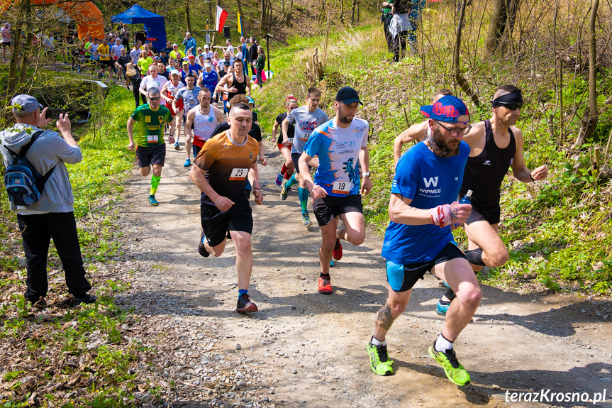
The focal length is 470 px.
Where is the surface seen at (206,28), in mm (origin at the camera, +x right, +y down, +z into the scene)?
(-8341, -14611, 39188)

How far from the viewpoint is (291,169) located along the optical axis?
29.1 feet

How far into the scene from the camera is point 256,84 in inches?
840

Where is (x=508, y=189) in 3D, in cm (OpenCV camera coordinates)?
(313, -22, 727)

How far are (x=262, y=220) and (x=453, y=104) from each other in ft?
18.8

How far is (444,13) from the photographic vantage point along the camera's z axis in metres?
11.1

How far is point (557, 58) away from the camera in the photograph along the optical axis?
296 inches

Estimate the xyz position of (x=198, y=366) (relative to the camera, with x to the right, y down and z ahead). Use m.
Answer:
(-0.92, 1.39, 4.01)

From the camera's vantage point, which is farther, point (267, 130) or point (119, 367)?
point (267, 130)

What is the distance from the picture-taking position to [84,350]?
160 inches

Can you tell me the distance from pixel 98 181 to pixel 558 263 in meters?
9.63

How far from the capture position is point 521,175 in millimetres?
4680

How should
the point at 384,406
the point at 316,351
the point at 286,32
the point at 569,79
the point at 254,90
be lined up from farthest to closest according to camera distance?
1. the point at 286,32
2. the point at 254,90
3. the point at 569,79
4. the point at 316,351
5. the point at 384,406

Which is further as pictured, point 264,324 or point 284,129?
point 284,129

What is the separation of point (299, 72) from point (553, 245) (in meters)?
13.1

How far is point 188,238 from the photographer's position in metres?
7.64

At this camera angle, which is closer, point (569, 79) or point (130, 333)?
point (130, 333)

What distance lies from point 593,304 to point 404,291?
278cm

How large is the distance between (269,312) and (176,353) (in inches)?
49.5

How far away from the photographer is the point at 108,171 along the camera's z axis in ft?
39.6

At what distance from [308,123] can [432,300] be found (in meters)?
3.76

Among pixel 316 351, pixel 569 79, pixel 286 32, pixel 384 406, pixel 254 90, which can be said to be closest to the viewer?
pixel 384 406

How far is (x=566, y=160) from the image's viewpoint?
6.88m
